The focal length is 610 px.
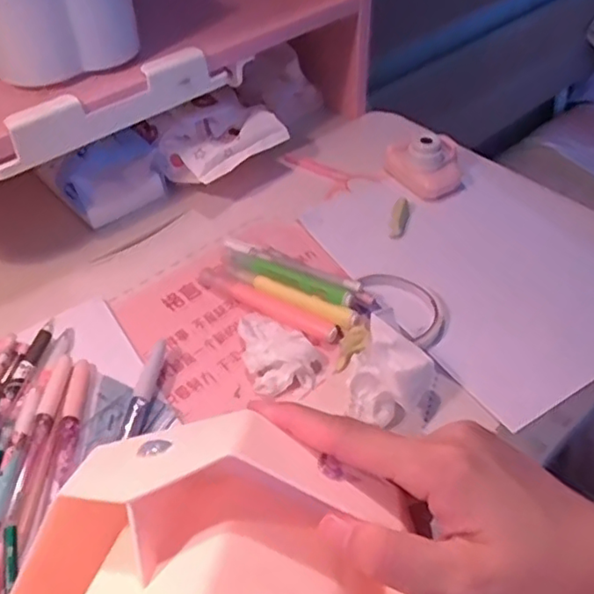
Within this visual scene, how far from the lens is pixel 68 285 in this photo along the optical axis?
22.25 inches

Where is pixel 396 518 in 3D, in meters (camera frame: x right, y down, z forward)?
(0.039, 0.087, 0.238)

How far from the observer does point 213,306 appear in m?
0.525

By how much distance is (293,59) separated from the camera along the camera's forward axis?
2.212ft

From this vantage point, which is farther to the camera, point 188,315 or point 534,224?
point 534,224

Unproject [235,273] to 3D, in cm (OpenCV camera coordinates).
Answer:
(-5.4, -2.0, 53.4)

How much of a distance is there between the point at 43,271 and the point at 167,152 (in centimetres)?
16.6

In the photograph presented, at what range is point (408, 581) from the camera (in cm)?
21.8

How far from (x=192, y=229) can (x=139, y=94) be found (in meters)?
0.140

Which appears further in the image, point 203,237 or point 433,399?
point 203,237

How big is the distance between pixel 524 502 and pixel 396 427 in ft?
0.692

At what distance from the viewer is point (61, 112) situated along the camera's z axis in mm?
473

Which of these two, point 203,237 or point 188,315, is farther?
point 203,237

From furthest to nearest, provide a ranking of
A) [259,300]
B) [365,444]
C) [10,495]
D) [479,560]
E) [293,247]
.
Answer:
[293,247], [259,300], [10,495], [365,444], [479,560]

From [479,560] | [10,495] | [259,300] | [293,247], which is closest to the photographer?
[479,560]

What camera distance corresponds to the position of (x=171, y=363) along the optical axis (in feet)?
1.595

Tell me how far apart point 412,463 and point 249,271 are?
12.81 inches

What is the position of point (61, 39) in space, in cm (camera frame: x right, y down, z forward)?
(-18.8, -20.5, 48.7)

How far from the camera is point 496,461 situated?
0.238 metres

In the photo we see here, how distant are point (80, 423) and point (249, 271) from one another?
187mm

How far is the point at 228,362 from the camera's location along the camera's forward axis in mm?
486

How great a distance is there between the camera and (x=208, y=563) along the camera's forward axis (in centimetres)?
21.1

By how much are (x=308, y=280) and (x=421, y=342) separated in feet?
0.347
